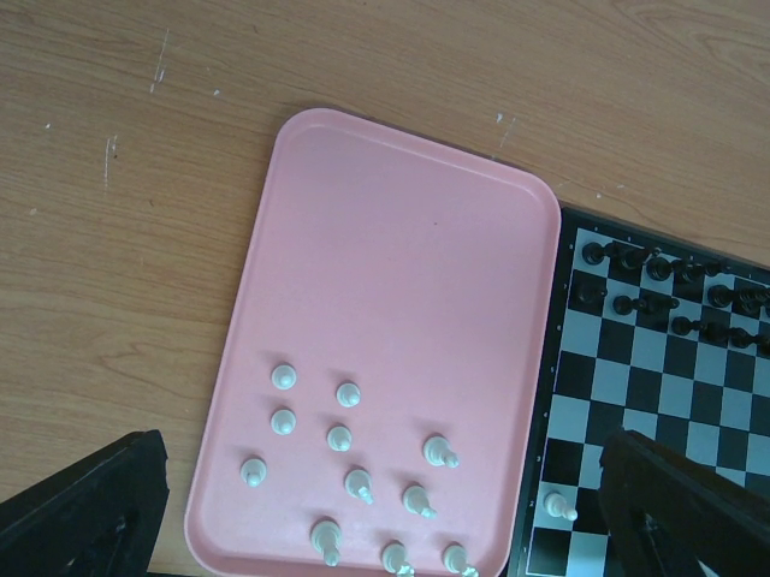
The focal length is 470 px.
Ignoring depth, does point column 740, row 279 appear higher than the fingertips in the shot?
Yes.

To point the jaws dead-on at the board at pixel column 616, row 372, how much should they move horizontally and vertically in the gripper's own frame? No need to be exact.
Shift 18 centimeters to the right and 14 centimeters down.

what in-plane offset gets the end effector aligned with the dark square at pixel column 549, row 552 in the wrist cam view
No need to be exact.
Right 12 centimeters; down 24 centimeters.

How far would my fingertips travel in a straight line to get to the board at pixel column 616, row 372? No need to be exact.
32 centimeters.

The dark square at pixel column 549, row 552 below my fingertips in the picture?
Yes.

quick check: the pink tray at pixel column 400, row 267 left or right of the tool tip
Right.

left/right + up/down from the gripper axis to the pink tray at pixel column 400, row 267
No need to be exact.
Right 1 centimeter; down 5 centimeters.

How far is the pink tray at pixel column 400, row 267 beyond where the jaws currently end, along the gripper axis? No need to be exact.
24 centimeters.

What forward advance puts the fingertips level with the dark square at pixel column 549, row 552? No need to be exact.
15 centimeters.

